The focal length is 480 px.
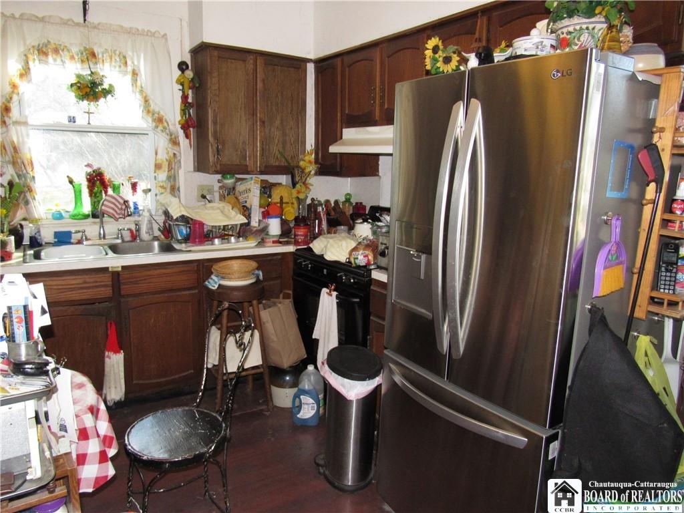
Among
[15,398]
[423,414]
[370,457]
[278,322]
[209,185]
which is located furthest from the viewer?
[209,185]

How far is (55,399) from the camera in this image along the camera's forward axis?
1351 millimetres

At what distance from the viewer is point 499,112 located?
1.44 meters

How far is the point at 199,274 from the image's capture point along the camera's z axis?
2906 millimetres

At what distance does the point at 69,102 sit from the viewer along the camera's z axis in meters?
3.02

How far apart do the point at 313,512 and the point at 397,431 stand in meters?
0.51

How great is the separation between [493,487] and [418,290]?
27.7 inches

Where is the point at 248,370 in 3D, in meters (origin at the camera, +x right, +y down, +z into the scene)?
(-0.55, 0.67, 2.81)

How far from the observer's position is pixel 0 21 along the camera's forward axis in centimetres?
272

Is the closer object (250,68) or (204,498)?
(204,498)

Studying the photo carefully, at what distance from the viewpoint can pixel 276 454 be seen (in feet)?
7.91

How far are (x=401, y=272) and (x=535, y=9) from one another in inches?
46.7

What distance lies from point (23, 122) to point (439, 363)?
2775 millimetres

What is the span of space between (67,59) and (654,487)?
11.6ft

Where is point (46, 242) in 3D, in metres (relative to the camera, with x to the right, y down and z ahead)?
(-1.83, -0.08, 2.97)

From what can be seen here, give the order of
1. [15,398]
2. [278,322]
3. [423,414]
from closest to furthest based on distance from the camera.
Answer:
[15,398] < [423,414] < [278,322]

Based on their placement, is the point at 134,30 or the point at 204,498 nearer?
the point at 204,498

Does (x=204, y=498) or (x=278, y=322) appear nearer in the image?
(x=204, y=498)

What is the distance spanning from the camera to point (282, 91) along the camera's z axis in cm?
337

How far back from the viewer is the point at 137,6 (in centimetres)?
311

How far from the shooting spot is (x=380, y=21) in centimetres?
277

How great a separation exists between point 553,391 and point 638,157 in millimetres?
736

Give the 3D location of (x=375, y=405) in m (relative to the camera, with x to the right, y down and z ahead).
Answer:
(0.15, 0.66, 2.13)
